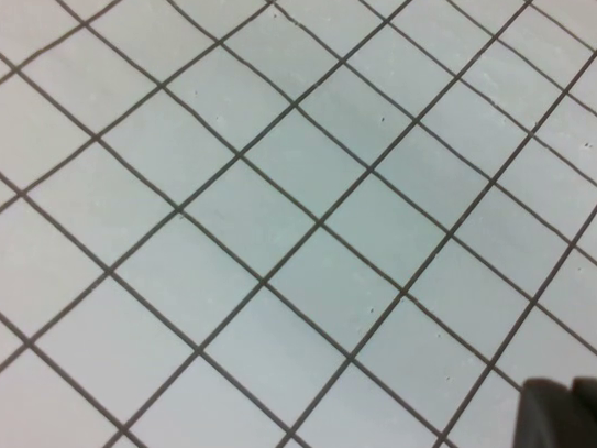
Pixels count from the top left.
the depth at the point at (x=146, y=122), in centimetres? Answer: 29.9cm
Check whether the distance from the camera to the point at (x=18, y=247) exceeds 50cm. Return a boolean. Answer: False
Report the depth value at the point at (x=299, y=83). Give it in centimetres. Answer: 32.5cm
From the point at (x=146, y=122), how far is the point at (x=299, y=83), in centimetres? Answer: 7.6cm
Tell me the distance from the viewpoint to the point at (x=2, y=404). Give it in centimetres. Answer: 23.9cm
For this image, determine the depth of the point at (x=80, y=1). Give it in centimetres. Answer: 31.8cm
